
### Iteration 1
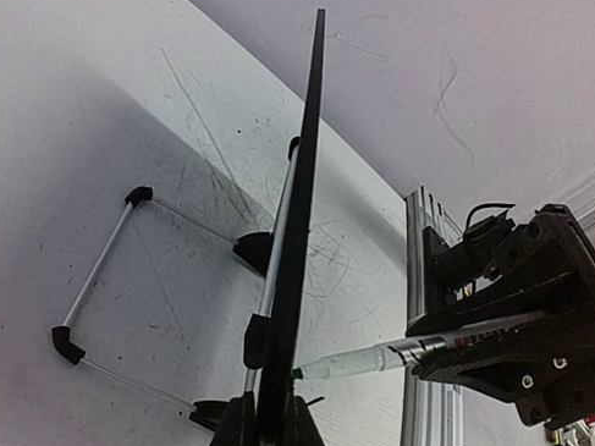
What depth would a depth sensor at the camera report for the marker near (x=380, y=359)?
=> The marker near (x=380, y=359) is at a depth of 135 mm.

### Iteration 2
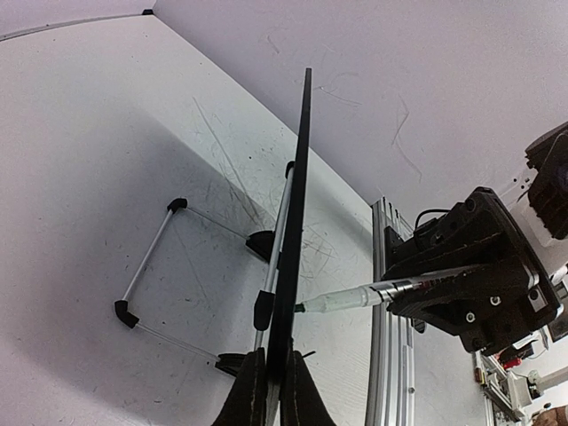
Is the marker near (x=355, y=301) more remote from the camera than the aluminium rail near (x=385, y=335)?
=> No
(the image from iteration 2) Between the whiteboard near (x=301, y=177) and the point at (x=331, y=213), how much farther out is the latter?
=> The point at (x=331, y=213) sits deeper in the scene than the whiteboard near (x=301, y=177), by 438 mm.
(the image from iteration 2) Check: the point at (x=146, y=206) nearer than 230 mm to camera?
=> No

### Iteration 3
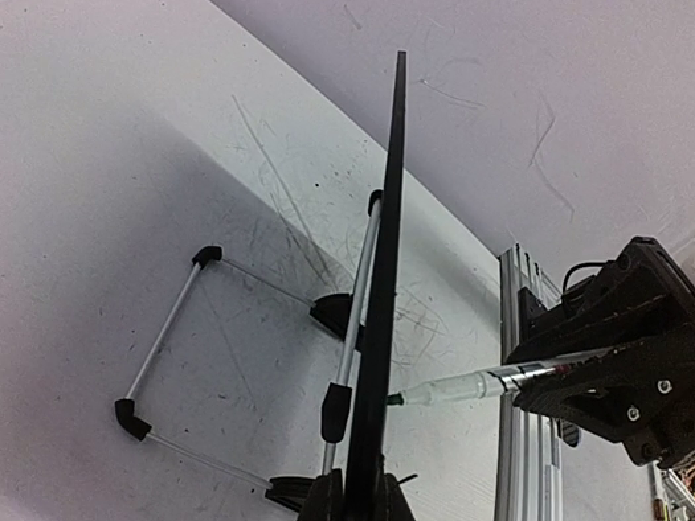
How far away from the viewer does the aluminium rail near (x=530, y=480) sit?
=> The depth of the aluminium rail near (x=530, y=480) is 413 mm.
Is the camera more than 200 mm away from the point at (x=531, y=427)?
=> Yes
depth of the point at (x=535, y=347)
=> The camera sees the point at (x=535, y=347) at a depth of 153 mm.
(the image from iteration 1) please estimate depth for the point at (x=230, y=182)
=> The photo places the point at (x=230, y=182) at a depth of 415 mm.
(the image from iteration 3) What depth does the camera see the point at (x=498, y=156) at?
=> The estimated depth of the point at (x=498, y=156) from the camera is 647 mm.
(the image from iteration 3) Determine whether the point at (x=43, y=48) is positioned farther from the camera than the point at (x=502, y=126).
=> No
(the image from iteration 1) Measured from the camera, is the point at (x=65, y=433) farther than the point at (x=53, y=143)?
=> No
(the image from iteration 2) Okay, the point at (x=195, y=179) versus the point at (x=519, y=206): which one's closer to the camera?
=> Of the two, the point at (x=195, y=179) and the point at (x=519, y=206), the one nearest the camera is the point at (x=519, y=206).
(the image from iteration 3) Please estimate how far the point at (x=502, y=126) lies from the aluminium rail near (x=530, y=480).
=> From the point at (x=502, y=126) to the aluminium rail near (x=530, y=480) it is 482 mm.
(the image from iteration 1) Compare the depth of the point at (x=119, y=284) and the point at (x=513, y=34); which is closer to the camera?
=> From the camera's viewpoint, the closer of the point at (x=119, y=284) and the point at (x=513, y=34) is the point at (x=119, y=284).
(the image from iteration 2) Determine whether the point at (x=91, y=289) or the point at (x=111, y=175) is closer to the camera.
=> Comparing the point at (x=91, y=289) and the point at (x=111, y=175), the smaller distance from the camera belongs to the point at (x=91, y=289).
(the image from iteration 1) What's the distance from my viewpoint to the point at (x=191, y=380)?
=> The scene depth at the point at (x=191, y=380) is 270 mm.
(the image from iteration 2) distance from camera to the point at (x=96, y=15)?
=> The range from the camera to the point at (x=96, y=15) is 427 mm.
